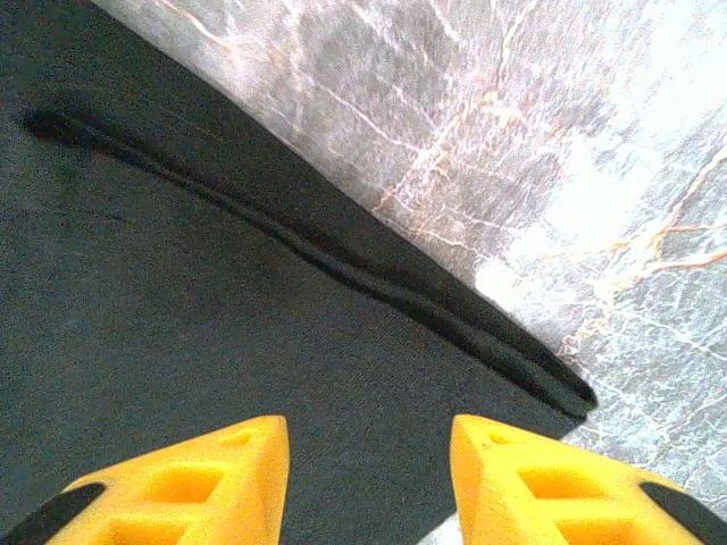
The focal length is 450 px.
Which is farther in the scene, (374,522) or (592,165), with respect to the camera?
(374,522)

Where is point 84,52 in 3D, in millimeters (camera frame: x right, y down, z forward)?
(-61, -47, 95)

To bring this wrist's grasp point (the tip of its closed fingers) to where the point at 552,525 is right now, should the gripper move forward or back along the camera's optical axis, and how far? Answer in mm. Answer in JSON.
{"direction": "back", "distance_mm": 38}

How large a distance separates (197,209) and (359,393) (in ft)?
0.223

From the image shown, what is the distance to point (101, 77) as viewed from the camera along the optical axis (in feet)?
0.317

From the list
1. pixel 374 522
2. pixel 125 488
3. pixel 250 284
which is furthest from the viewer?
pixel 374 522

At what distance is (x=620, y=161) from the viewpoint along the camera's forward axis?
10.3 cm

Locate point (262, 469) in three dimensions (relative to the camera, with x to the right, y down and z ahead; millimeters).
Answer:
(-18, 34, 74)

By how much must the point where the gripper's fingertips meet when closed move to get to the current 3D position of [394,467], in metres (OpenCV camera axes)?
(0.008, 0.029, 0.049)

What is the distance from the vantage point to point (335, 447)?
13.9cm

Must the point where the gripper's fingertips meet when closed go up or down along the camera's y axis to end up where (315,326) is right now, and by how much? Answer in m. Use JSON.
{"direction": "up", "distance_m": 0.020}

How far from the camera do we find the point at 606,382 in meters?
0.129

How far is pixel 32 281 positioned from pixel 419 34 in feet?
0.380

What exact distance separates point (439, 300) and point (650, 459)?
0.092 meters

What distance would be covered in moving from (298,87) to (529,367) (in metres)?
0.095

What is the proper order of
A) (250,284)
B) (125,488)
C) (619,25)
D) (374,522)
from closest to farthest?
(125,488) < (619,25) < (250,284) < (374,522)

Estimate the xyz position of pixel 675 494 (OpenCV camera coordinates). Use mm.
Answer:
(42, 31, 61)

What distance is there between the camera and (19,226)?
0.111 meters

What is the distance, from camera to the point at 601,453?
0.140 m

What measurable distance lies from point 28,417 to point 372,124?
136 mm

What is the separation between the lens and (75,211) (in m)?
0.109

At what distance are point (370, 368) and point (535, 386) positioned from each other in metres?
0.048

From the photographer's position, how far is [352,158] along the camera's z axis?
4.08 inches

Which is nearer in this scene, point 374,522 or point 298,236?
point 298,236

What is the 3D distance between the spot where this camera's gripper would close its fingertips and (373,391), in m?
0.036

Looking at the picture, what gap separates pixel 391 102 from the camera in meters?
0.099

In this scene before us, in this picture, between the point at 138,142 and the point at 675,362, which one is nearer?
the point at 138,142
